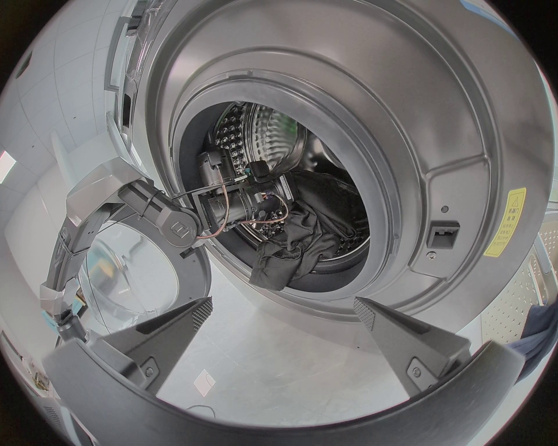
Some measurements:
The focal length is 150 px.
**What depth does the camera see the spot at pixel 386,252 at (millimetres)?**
106 millimeters

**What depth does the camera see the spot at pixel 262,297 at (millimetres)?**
393 millimeters

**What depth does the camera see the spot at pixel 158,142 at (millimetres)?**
186 millimeters

